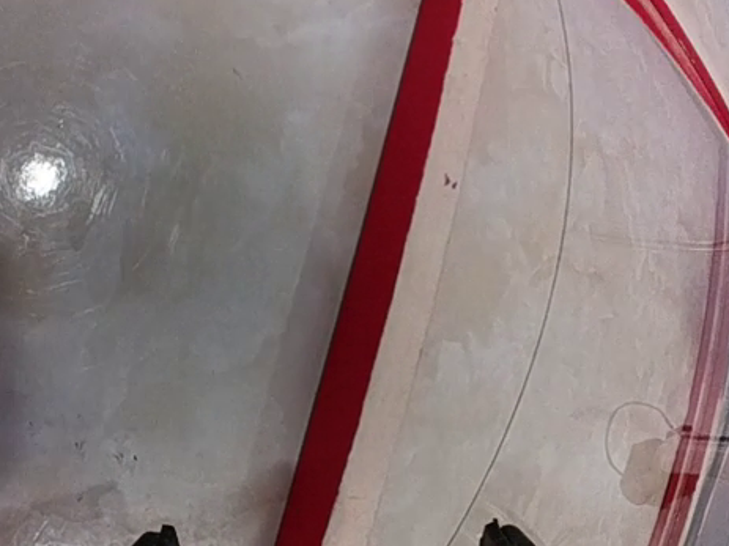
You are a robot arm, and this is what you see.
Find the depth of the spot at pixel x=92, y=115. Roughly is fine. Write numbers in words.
Eleven centimetres.

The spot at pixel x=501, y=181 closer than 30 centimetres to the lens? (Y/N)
Y.

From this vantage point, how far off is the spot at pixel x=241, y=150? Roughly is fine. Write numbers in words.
Thirteen centimetres.

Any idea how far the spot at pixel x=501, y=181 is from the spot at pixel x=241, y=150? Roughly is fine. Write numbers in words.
Ten centimetres.

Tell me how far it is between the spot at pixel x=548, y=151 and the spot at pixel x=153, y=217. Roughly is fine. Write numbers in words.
Sixteen centimetres.

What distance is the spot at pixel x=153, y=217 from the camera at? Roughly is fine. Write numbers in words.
Twelve centimetres.

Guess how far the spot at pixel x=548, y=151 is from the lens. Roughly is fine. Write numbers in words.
Twenty-one centimetres.

